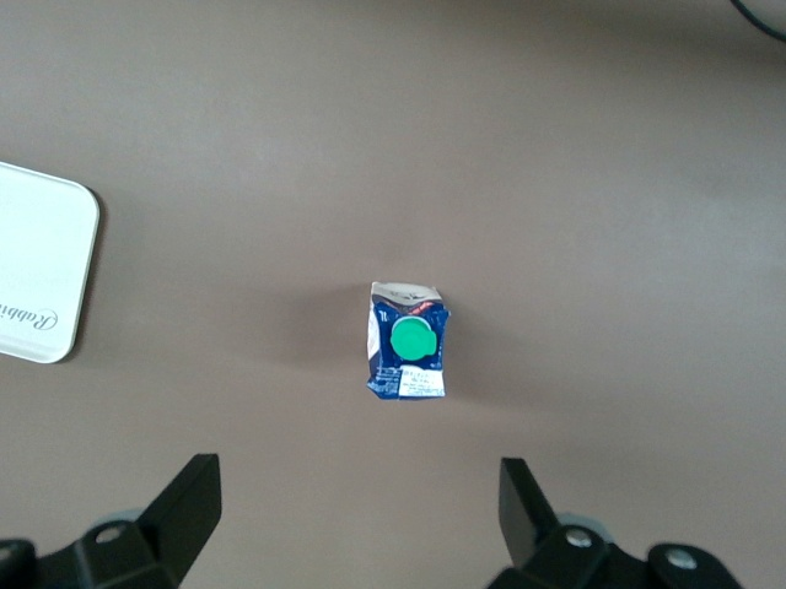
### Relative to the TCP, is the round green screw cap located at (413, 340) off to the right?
yes

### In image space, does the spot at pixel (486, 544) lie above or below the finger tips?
In the picture, the spot at pixel (486, 544) is below the finger tips.

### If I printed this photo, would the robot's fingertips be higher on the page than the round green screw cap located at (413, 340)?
No.

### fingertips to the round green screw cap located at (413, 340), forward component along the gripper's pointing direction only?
The remaining forward travel before the fingers are even with the round green screw cap located at (413, 340) is 20.6 cm.

